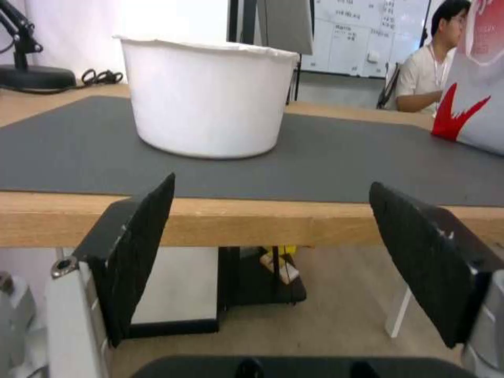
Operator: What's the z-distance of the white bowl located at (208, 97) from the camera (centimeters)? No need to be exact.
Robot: 27 centimeters
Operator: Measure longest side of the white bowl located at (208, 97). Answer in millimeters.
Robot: 189 millimeters
